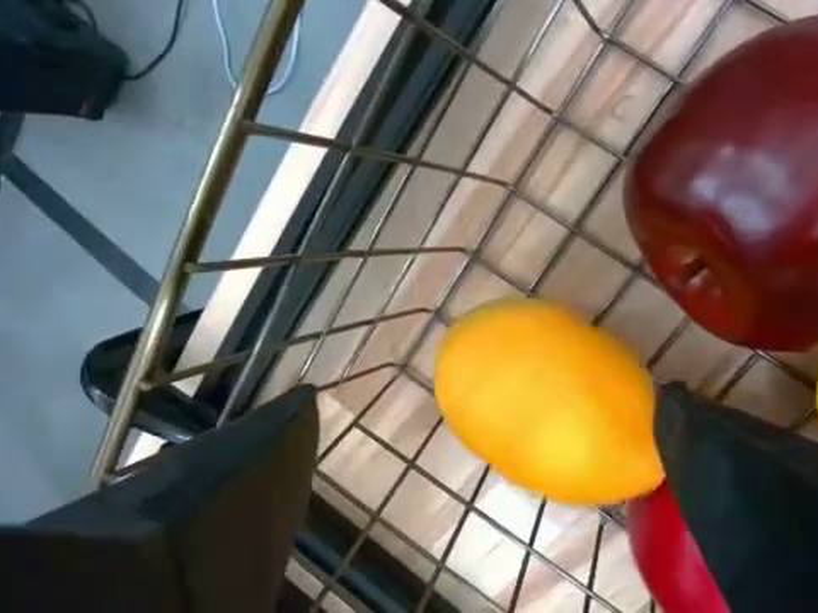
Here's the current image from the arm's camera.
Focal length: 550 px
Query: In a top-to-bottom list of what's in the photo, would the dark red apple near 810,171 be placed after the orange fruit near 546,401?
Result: no
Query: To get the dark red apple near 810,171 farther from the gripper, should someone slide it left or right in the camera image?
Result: right
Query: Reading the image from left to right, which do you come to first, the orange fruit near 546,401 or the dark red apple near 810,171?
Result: the orange fruit
